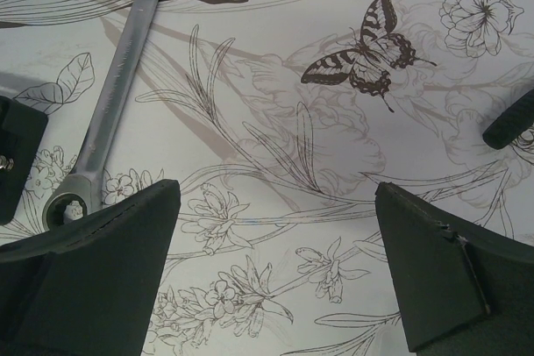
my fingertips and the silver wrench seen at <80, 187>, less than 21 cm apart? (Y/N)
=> Y
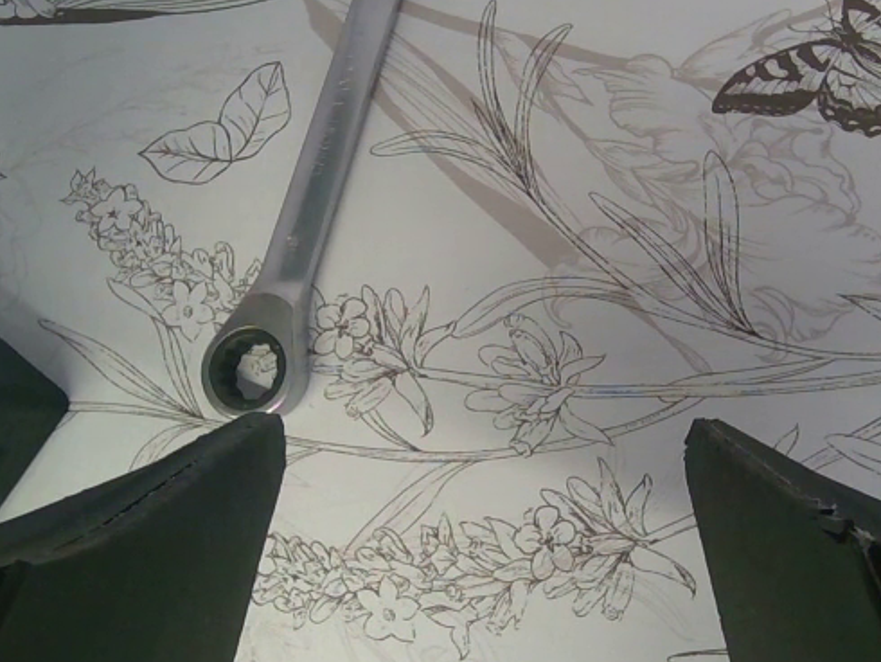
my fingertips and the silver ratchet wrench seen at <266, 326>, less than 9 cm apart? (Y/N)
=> N
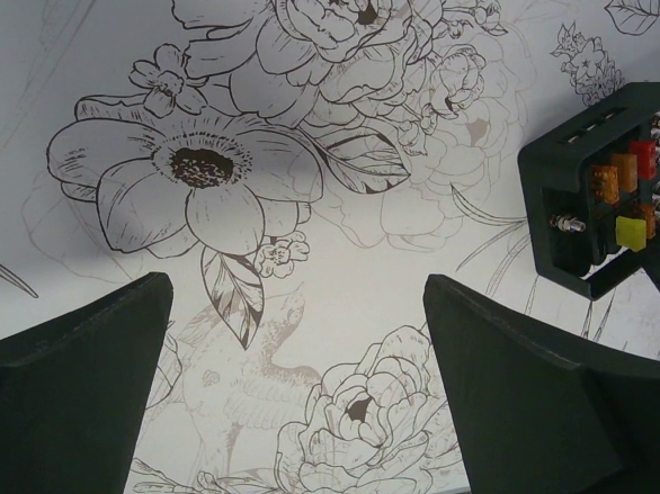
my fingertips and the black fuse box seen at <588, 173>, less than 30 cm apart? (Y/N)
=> Y
